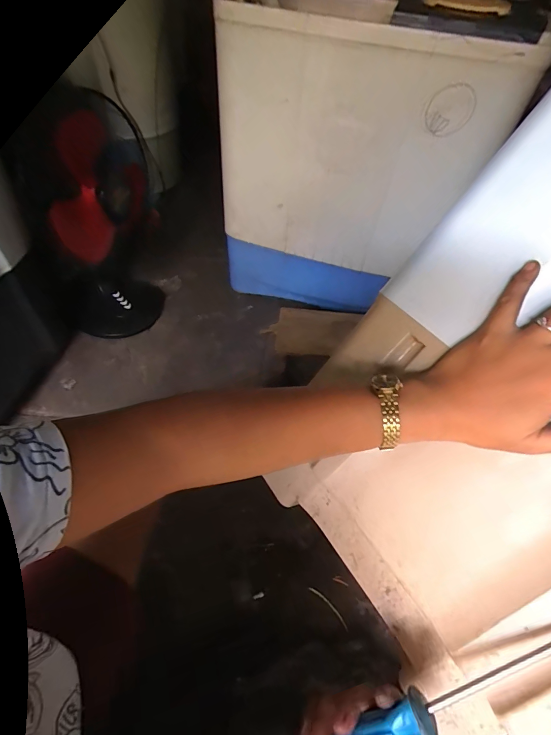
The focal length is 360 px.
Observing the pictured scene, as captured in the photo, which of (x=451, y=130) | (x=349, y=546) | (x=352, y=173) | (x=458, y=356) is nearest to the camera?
(x=458, y=356)

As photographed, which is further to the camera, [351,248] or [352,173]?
[351,248]

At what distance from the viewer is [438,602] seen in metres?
0.30

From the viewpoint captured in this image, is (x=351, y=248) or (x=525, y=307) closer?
(x=525, y=307)

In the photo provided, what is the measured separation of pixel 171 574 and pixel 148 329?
0.70 m

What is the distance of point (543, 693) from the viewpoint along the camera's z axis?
25.3cm

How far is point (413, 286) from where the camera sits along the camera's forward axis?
33.9 centimetres

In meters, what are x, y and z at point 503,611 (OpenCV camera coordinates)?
(0.174, 0.187, 0.272)

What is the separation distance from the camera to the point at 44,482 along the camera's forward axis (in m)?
0.22

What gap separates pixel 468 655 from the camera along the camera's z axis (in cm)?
28.0

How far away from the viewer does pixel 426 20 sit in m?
0.71

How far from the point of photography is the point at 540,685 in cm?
25.6

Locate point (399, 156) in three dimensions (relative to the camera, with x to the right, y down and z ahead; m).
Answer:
(0.304, -0.517, 0.872)

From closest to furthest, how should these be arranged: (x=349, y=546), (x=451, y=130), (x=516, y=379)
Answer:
(x=516, y=379), (x=349, y=546), (x=451, y=130)

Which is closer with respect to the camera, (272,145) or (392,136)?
(392,136)

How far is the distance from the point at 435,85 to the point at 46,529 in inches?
38.82

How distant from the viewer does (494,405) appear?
0.27 m

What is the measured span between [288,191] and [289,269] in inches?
9.03

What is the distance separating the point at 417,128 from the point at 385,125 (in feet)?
0.25

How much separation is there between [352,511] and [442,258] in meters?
0.26

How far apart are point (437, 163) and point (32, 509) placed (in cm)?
101.9

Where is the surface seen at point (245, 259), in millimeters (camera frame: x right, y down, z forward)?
(-101, -361, 1186)

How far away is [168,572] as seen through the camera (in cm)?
73.0
